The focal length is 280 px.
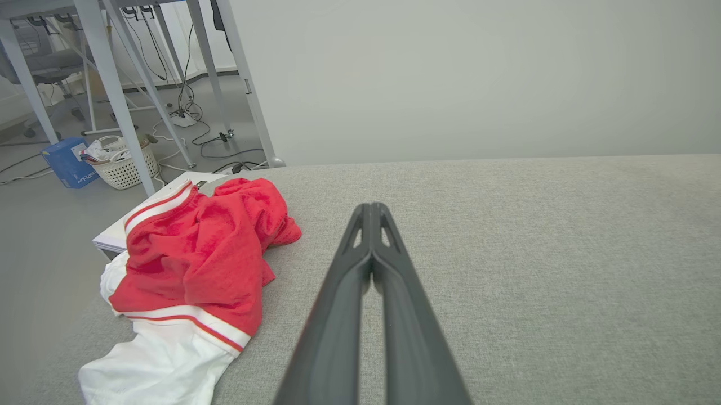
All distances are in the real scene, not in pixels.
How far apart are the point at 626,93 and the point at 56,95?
3.05 m

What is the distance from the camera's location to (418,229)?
311 millimetres

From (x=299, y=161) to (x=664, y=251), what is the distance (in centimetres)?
69.0

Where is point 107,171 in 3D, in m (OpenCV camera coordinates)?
(-1.046, -0.093, 1.100)

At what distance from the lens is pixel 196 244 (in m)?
0.24

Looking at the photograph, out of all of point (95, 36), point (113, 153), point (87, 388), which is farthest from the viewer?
point (113, 153)

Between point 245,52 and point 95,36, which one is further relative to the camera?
point 95,36

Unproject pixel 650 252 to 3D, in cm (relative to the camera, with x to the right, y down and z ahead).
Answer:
(28.4, 5.8, 25.6)

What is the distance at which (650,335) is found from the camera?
0.20 meters

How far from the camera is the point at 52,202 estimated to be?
114.9 centimetres

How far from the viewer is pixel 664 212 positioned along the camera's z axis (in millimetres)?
299

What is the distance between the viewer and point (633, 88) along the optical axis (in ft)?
1.72

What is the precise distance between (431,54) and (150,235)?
1.797ft

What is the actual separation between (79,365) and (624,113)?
3.057 ft

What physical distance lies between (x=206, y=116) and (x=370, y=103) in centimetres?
163.0

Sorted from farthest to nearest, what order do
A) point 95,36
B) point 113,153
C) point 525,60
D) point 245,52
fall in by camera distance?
point 113,153 → point 95,36 → point 245,52 → point 525,60

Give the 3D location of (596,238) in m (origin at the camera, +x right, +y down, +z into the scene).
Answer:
(0.245, 0.047, 0.276)

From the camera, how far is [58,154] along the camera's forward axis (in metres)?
1.10

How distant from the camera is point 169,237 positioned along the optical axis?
0.761 ft

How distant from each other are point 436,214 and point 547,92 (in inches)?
17.20

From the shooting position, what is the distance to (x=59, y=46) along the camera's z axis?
1.73 m

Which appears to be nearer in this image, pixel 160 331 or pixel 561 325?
pixel 561 325
